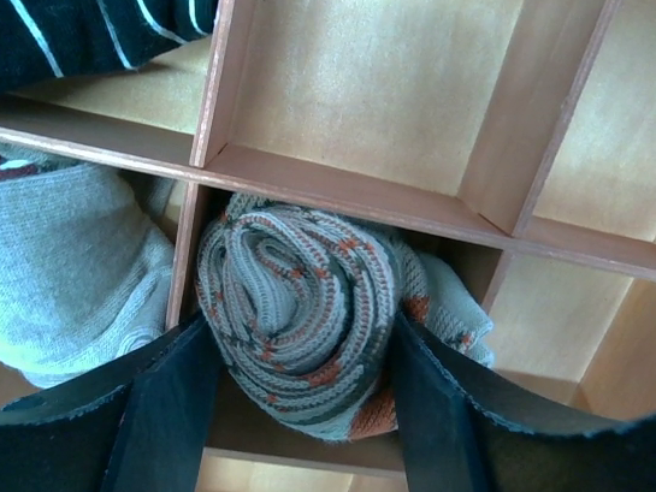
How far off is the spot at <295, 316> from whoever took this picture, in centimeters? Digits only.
12.3
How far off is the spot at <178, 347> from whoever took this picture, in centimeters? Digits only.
10.8
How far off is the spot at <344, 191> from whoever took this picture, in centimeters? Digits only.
13.2
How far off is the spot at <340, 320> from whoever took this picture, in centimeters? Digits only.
12.1
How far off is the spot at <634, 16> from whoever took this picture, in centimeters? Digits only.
15.3
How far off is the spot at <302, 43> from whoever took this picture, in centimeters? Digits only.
14.7
